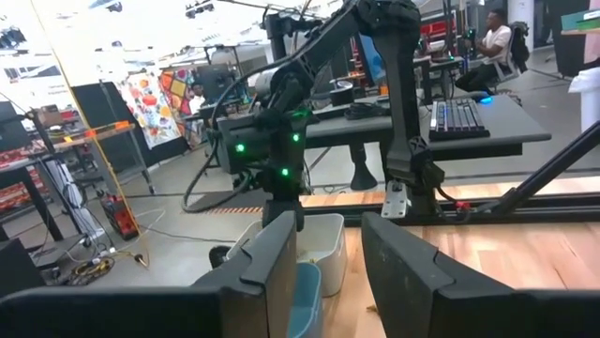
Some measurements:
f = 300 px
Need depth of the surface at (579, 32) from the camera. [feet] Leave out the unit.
7.6
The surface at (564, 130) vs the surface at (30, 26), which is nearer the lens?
surface at (564, 130)
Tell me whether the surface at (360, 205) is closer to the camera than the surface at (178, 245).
yep
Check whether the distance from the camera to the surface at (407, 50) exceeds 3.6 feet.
nope
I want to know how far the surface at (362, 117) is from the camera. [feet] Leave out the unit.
3.4
